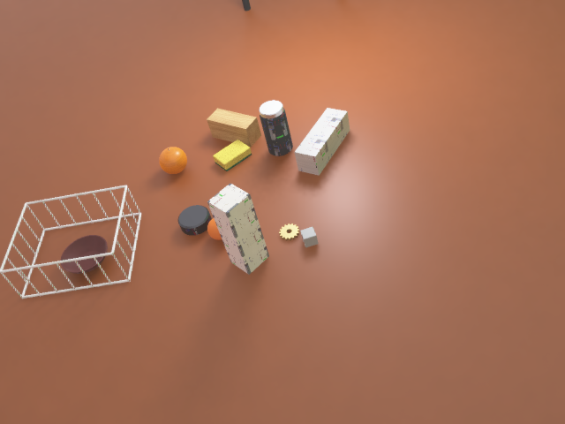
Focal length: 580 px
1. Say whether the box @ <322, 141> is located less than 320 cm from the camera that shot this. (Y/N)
Y
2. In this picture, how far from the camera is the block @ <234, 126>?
about 172 cm
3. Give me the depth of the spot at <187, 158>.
about 177 cm
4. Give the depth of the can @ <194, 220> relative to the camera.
about 152 cm
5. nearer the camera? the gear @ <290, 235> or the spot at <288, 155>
the gear @ <290, 235>
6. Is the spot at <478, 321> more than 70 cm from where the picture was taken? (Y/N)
Y
